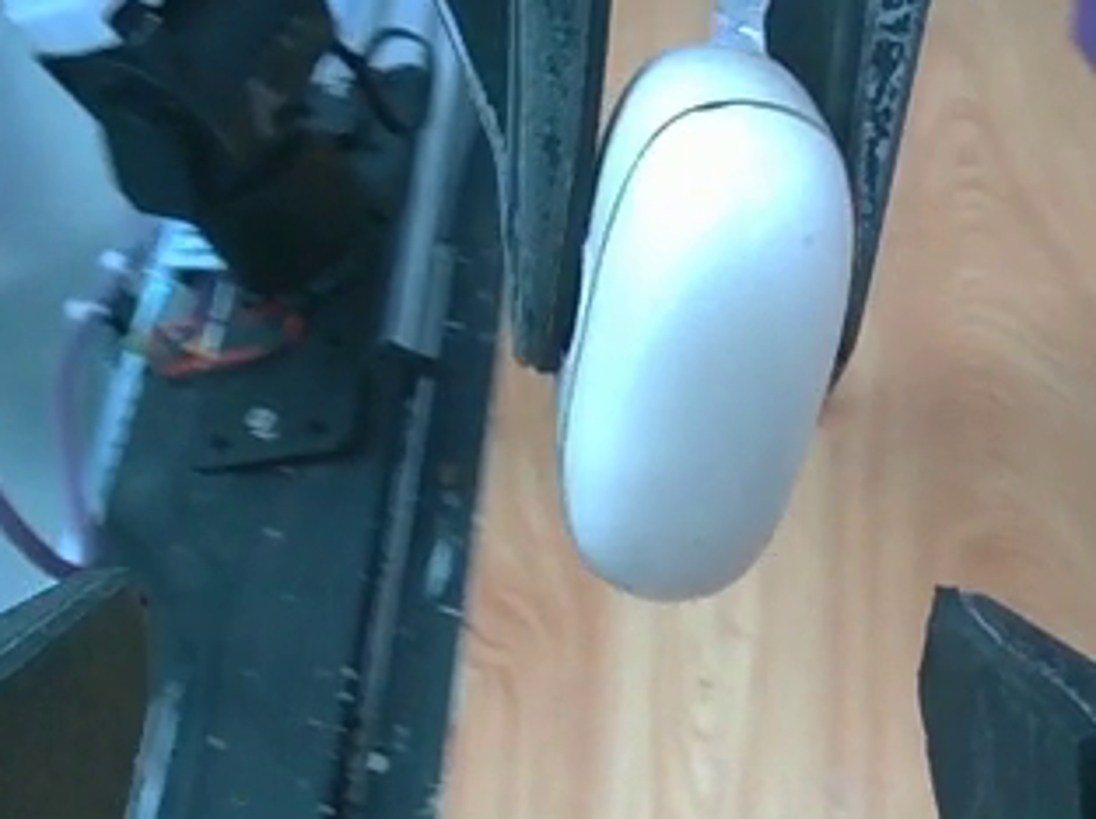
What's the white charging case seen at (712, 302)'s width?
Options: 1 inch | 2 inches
1 inch

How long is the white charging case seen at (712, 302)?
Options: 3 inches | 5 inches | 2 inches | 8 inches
2 inches

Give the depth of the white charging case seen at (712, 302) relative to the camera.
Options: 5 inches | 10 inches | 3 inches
5 inches

